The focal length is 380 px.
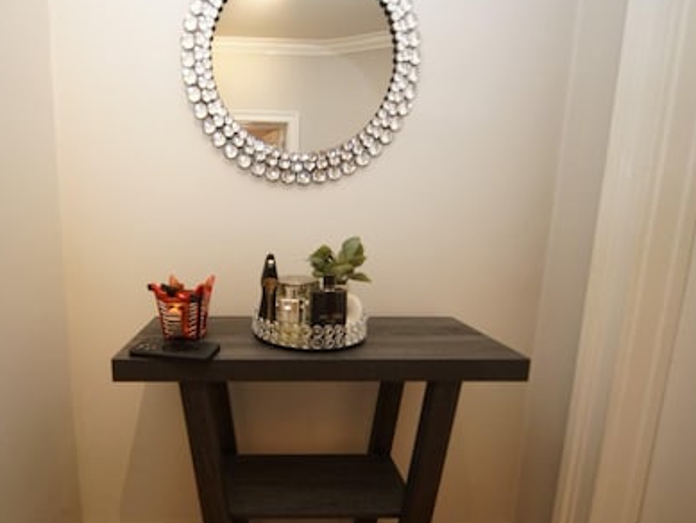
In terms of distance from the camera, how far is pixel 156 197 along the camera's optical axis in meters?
0.95

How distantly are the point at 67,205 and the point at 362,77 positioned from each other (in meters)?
0.85

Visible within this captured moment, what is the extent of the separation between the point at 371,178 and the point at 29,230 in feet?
2.85

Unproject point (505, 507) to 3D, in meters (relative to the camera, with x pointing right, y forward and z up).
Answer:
(0.45, 1.32, -0.78)

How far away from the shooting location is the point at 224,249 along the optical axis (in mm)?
1009

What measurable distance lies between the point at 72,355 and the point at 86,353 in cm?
4

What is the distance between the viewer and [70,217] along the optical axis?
0.89 meters

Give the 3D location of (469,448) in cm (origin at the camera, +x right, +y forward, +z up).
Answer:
(34, 128, -58)

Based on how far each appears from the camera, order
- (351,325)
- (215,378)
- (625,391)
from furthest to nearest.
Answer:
(625,391) → (351,325) → (215,378)

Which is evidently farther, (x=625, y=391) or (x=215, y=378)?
(x=625, y=391)

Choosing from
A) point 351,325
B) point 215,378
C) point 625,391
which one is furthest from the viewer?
point 625,391

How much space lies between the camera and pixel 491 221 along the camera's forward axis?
3.89 ft

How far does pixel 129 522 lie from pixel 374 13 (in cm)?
161

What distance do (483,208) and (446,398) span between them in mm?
562

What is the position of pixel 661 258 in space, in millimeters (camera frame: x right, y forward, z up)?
(622, 985, 0)

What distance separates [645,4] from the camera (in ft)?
3.26

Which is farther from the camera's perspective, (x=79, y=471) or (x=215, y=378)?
(x=79, y=471)

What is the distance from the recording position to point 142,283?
963 millimetres

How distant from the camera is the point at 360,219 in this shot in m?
1.09

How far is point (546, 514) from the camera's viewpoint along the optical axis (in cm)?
120

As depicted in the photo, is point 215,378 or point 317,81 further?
point 317,81

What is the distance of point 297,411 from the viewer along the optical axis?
112cm

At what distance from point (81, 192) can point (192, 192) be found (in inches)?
11.8
